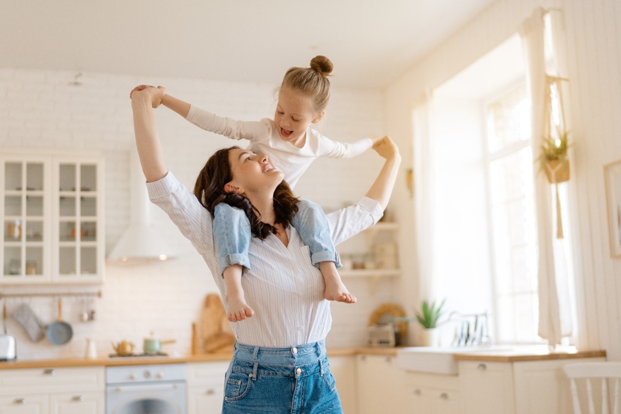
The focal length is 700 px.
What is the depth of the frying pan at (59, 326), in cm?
581.6
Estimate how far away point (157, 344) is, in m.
5.664
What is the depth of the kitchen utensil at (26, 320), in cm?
573.4
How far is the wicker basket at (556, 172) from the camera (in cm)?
412.9
